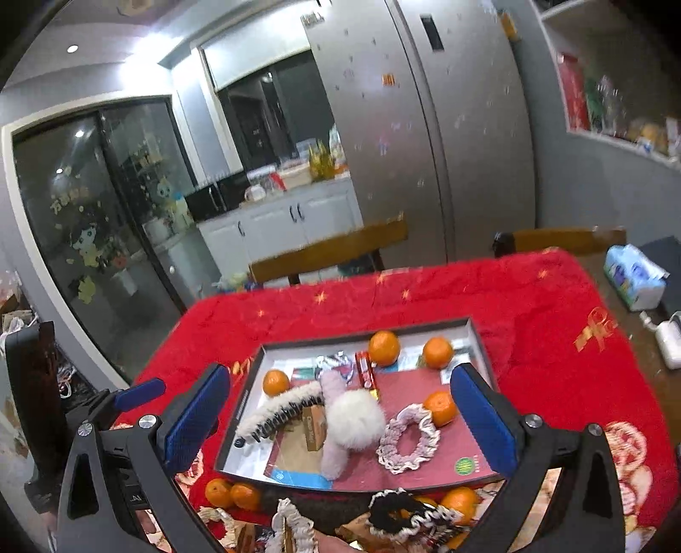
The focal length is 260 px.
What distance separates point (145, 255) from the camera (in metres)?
1.506

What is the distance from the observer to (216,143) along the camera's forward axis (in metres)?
1.828

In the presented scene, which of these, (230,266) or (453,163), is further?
(230,266)

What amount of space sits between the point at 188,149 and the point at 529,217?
2597 mm

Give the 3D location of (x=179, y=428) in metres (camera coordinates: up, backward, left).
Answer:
(-0.045, -0.064, 0.052)

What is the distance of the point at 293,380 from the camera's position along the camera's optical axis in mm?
359

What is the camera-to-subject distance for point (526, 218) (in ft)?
3.379

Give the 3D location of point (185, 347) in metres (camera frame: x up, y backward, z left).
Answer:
(-0.131, -0.506, 0.347)

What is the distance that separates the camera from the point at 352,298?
1.630 feet

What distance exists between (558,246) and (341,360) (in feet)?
1.990

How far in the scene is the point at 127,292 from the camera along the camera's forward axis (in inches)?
52.59

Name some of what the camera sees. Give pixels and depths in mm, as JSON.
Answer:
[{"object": "black scrunchie", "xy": [400, 508], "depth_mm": 148}, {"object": "green round sticker", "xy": [465, 466], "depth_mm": 195}, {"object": "red tube", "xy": [365, 370], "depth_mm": 327}]

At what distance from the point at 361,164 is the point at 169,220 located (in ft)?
5.426

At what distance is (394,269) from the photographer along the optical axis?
53.61 inches

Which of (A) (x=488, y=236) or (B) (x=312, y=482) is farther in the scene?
(A) (x=488, y=236)

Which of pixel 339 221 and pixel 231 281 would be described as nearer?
pixel 339 221

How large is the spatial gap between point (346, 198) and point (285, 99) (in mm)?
1026

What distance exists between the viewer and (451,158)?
975 mm
